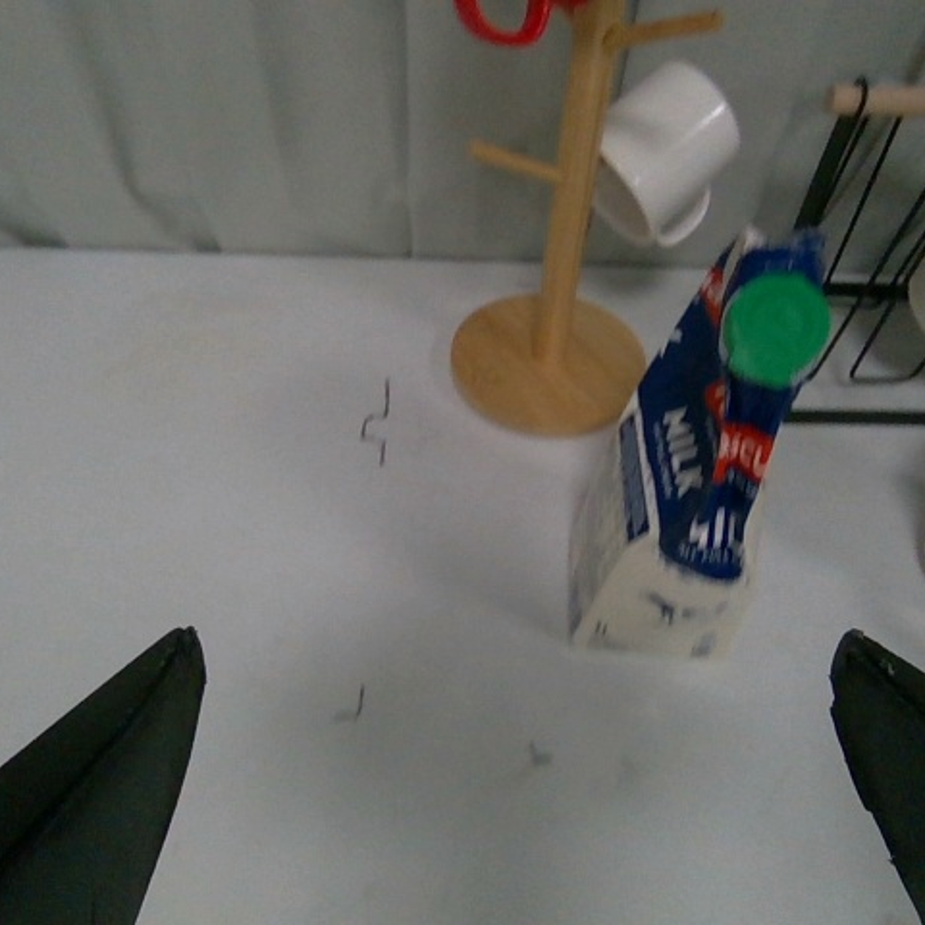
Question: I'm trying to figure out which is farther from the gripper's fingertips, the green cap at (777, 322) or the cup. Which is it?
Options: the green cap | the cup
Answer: the cup

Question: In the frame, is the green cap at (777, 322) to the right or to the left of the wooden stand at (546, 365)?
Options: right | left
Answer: right

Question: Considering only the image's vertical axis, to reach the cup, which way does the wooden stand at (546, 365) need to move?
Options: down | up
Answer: up

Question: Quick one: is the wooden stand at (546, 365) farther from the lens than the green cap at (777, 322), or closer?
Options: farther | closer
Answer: farther

